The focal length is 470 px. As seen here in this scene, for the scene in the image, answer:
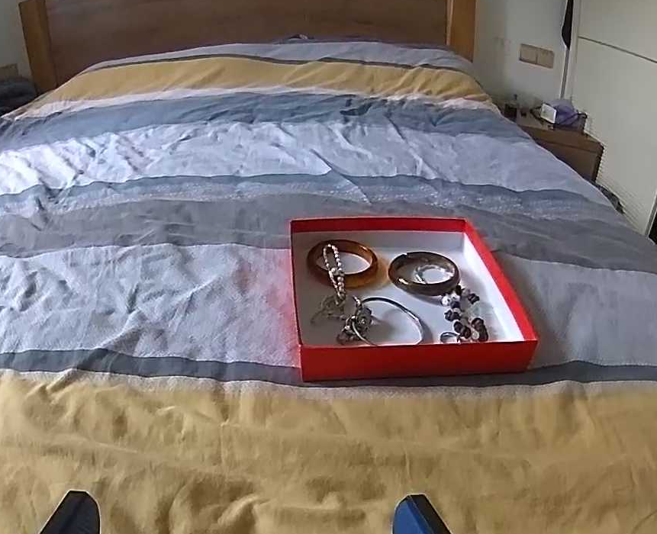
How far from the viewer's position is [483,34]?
5.945ft

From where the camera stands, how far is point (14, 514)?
0.232m

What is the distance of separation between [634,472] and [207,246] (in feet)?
1.609

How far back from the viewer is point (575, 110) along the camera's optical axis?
5.737 feet

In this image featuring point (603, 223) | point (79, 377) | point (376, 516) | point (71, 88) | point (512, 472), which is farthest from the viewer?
point (71, 88)

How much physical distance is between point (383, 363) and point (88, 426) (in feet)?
0.774

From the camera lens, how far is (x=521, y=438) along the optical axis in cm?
32.9

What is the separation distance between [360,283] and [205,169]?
42.4cm

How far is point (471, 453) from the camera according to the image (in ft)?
1.025

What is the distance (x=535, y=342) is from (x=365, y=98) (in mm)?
1094

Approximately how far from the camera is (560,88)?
1.929 meters

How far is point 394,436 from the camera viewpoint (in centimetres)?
32.5

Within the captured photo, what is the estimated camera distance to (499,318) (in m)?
0.447

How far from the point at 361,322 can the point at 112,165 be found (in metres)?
0.635

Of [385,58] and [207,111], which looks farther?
[385,58]

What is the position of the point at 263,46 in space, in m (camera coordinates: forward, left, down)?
(1.542, 0.193, -0.799)

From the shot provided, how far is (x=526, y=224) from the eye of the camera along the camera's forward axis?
651 mm

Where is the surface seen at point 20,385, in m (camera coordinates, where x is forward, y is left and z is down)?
(0.336, 0.267, 0.093)

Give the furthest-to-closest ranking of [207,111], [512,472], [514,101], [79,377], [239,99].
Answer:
[514,101] > [239,99] > [207,111] > [79,377] > [512,472]

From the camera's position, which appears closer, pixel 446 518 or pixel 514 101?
pixel 446 518

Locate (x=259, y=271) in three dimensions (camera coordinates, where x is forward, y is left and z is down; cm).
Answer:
(49.6, 7.3, 0.4)

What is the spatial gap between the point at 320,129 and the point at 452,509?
0.855 metres

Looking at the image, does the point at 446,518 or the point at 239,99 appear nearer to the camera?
the point at 446,518
